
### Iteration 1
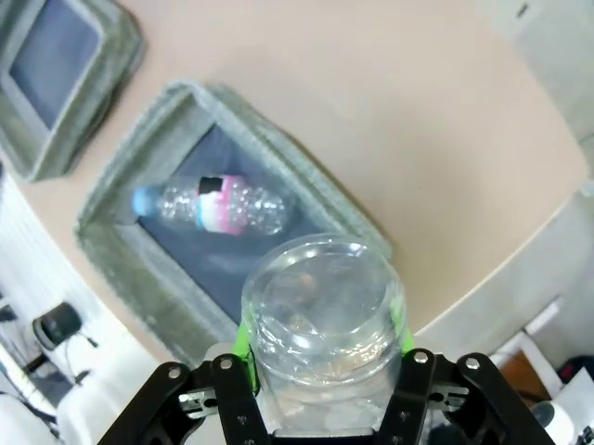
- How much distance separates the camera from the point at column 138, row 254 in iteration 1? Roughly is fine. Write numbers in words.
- Thirty-nine centimetres

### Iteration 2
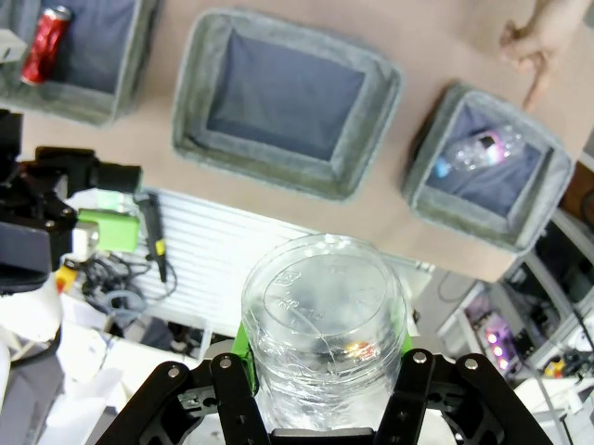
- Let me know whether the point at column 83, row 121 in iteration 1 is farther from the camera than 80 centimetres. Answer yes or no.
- No

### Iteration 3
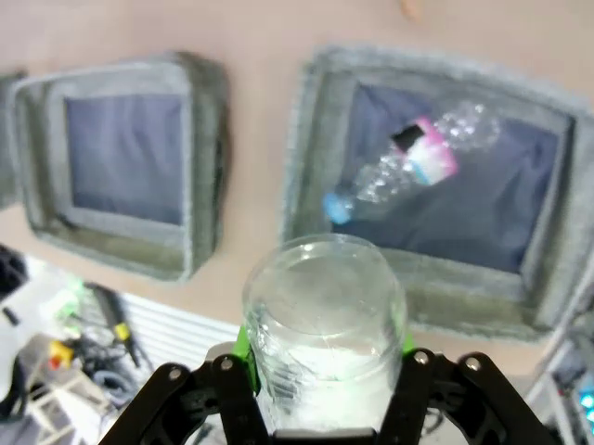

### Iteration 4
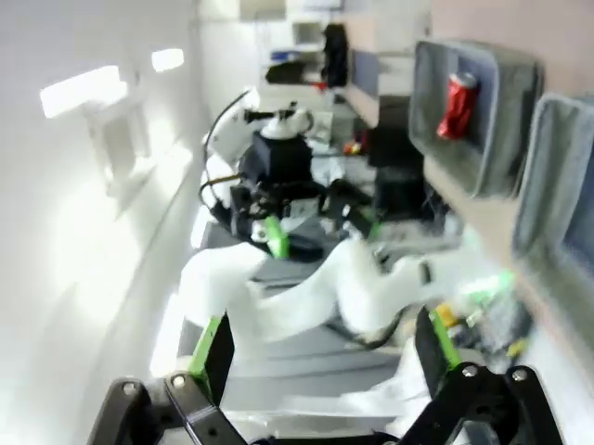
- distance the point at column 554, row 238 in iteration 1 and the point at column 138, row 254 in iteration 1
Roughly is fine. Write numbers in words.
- One hundred thirty-three centimetres
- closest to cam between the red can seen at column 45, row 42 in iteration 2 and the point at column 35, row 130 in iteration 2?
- The red can seen at column 45, row 42 in iteration 2
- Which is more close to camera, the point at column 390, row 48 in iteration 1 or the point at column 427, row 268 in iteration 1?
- The point at column 390, row 48 in iteration 1
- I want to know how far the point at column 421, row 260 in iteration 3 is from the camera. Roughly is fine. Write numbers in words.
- Thirty-four centimetres
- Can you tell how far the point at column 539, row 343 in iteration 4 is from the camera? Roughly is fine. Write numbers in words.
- Fifty-six centimetres
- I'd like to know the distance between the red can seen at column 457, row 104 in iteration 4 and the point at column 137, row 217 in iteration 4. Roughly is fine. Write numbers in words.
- Two hundred eighty-seven centimetres
